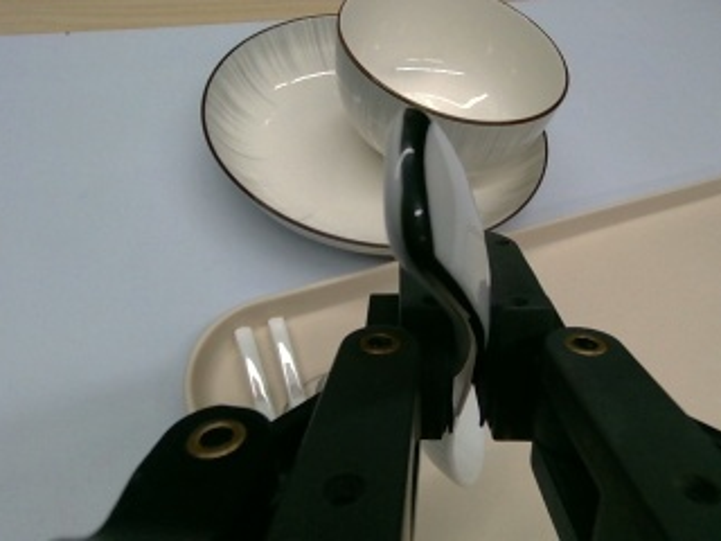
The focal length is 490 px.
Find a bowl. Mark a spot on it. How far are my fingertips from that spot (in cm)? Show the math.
Where the fingertips would meet: at (465, 279), depth ≈ 11.2 cm
Bowl: at (456, 59), depth ≈ 28.0 cm
Ahead = object depth - fingertip depth = 28.0 - 11.2 = 16.8 cm
Right of the fingertips ≈ 1.0 cm
Down from the fingertips ≈ -12.3 cm
Total distance = sqrt(ahead^2 + right^2 + down^2) = sqrt(16.8^2 + 1.0^2 + (-12.3)^2) = 20.8 cm
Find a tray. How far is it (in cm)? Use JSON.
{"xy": [715, 271], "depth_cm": 28.2}
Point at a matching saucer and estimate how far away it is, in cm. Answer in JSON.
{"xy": [294, 154], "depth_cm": 26.6}
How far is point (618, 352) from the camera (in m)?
0.074
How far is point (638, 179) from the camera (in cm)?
31.6
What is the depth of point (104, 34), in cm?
30.3
